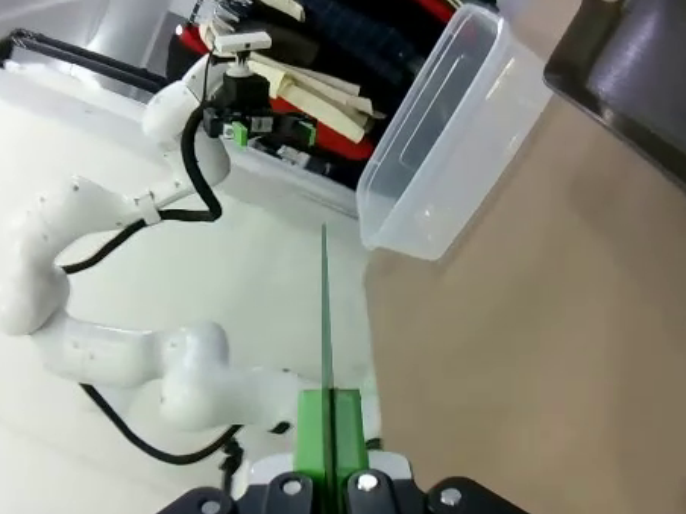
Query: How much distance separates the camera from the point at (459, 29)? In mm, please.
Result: 711 mm.
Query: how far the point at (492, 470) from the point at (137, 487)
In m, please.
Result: 2.77 m.
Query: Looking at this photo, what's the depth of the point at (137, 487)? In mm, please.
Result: 2680 mm.
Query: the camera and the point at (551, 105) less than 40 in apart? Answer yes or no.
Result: Yes.
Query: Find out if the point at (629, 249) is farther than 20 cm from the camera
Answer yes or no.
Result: Yes.
